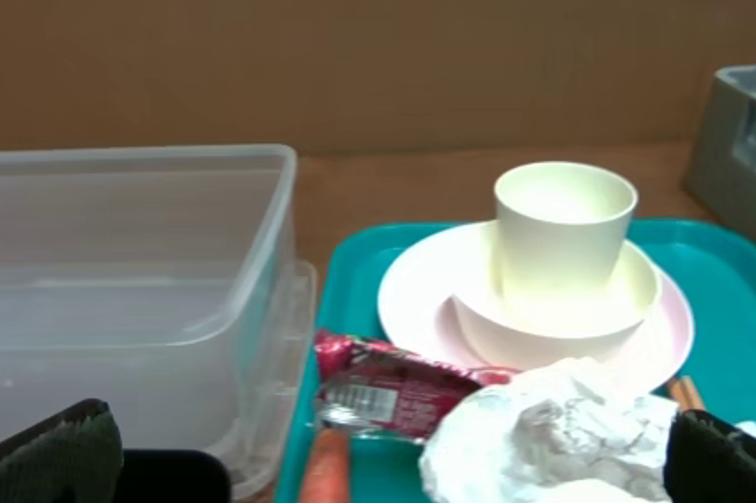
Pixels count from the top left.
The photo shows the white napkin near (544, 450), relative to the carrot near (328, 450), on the right.
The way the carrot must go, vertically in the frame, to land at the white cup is up.
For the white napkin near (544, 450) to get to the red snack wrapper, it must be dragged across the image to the left.
